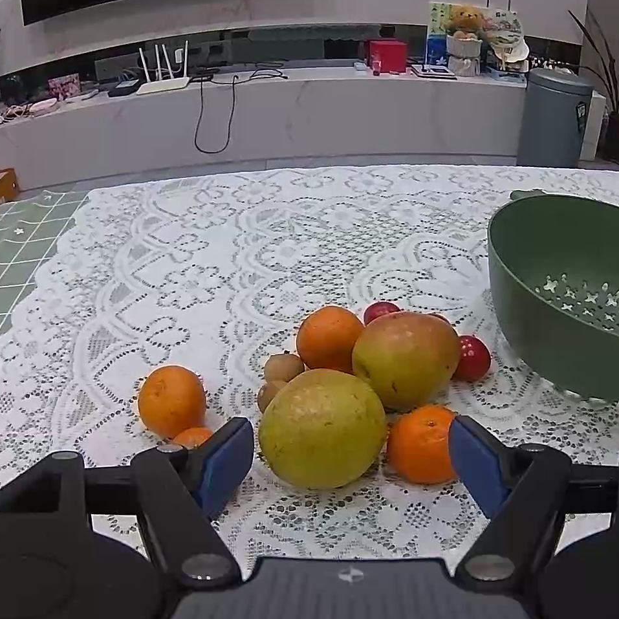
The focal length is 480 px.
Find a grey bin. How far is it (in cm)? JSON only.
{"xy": [557, 99], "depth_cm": 150.0}
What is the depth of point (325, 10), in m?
1.661
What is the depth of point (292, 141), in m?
1.735
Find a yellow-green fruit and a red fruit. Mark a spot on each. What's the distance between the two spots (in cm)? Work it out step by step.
Yellow-green fruit: pixel (323, 427), depth: about 23.8 cm
Red fruit: pixel (475, 359), depth: about 32.5 cm
Gap across the image: about 10.3 cm
Depth gap = 32.5 - 23.8 = 8.7 cm
Straight-line distance = sqrt(gap across the image^2 + depth gap^2) = sqrt(10.3^2 + 8.7^2) = 13.5 cm
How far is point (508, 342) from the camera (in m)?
0.333
